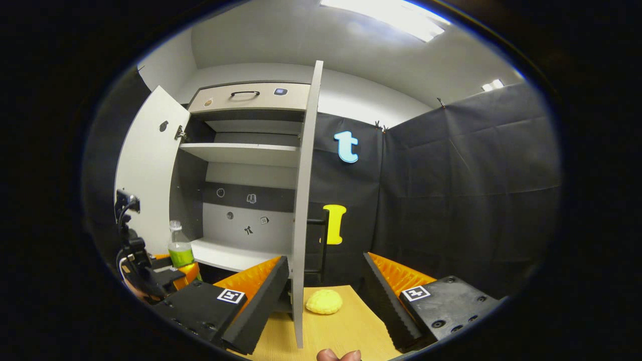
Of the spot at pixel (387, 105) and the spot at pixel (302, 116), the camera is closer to the spot at pixel (302, 116).
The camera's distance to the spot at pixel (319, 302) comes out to 53.0 centimetres.
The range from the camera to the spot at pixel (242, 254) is 57.4 centimetres.
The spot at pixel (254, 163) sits 69.5 centimetres from the camera.
